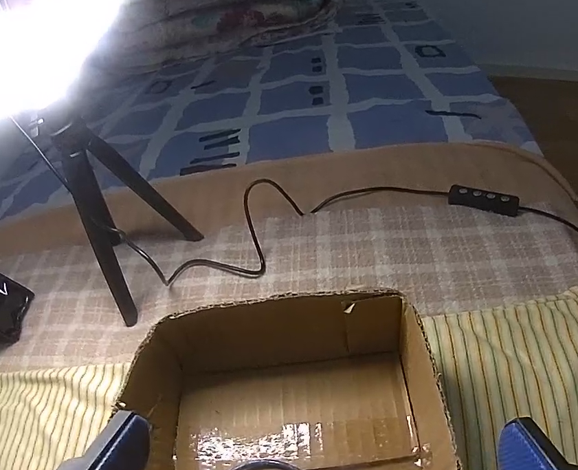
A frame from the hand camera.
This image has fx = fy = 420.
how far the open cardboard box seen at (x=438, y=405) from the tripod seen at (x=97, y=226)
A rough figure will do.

~29 centimetres

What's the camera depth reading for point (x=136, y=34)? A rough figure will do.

~94 centimetres

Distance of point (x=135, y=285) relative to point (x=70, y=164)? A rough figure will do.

~13 centimetres

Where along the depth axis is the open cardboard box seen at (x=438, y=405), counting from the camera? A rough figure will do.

~19 centimetres

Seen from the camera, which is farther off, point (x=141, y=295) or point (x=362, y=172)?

point (x=362, y=172)

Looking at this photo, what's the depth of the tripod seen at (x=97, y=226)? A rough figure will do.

~34 centimetres

